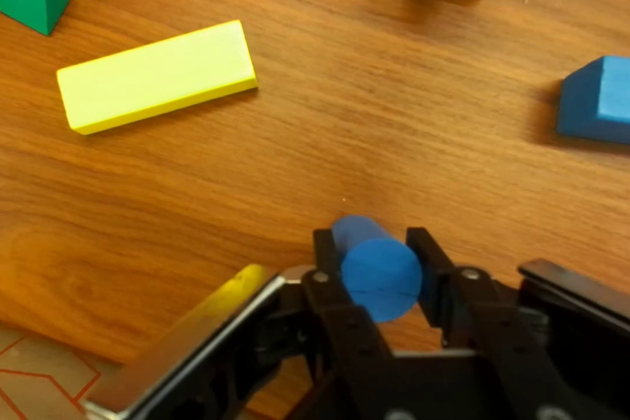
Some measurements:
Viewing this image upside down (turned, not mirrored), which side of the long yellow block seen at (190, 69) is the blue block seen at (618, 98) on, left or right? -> Left.
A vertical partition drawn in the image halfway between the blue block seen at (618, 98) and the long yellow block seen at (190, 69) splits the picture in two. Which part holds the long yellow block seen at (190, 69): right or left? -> Left.
